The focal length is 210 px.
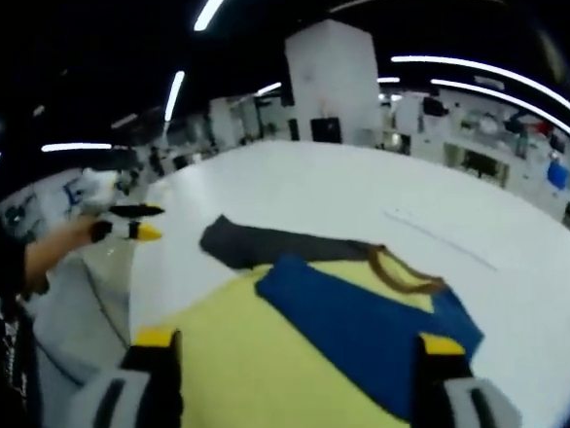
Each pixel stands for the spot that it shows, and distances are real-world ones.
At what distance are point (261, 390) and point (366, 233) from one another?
32.7 cm

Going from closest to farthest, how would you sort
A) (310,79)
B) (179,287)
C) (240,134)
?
(179,287) < (310,79) < (240,134)

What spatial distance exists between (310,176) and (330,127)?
1991 millimetres

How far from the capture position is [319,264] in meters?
0.322

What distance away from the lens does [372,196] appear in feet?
1.707

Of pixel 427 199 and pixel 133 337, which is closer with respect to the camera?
pixel 133 337

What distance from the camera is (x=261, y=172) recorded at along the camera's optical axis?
34.51 inches

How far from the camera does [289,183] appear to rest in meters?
0.696

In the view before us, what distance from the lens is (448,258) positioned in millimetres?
274

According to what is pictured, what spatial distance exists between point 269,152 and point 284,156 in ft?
0.751

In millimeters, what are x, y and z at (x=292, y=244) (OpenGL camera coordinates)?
(14, -58, -381)

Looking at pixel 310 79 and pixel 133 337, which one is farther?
pixel 310 79

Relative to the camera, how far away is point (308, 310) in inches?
9.57

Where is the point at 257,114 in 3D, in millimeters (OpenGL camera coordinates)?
(-753, 2700, -5006)

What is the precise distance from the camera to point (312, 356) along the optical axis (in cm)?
18.8

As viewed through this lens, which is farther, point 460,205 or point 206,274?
point 460,205

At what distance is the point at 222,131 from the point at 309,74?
10.162ft

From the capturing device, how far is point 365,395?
132 mm

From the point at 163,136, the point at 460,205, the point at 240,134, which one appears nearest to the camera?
the point at 460,205

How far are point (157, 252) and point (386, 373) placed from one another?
0.538 meters

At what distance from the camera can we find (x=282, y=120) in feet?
16.120

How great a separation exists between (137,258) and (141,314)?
0.753 ft

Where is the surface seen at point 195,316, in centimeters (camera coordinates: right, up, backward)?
(-13.8, -15.1, -26.1)
